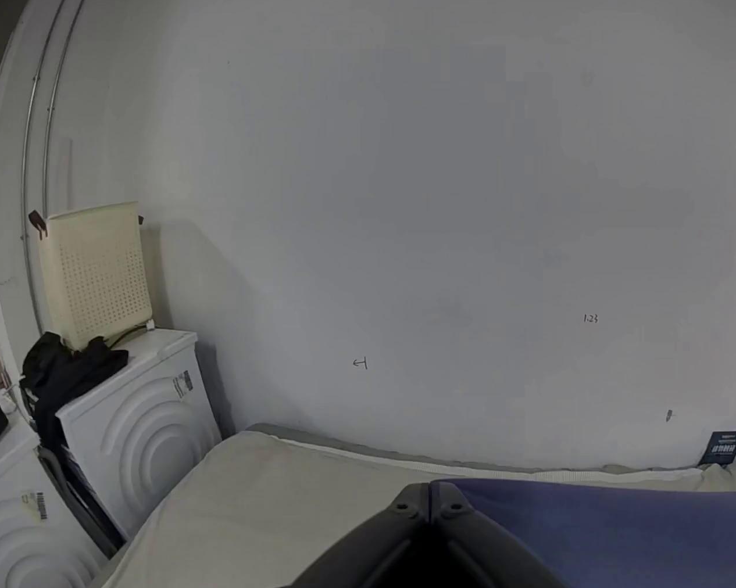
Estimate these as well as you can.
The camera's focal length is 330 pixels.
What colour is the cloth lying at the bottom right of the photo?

Dark blue

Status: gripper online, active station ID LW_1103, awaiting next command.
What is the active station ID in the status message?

LW_1103

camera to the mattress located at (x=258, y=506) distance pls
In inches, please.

28.0

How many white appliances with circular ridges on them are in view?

Two

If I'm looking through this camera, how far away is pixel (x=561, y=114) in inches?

25.2

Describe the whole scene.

A robot gripper points towards a padded surface with a pale cover and a blue cloth, set against a plain grey wall with a few small handwritten marks. On the left stand white appliances with circular ridges, with a cream perforated basket and some black fabric on top. Thin pipes run up the wall in the far left corner.

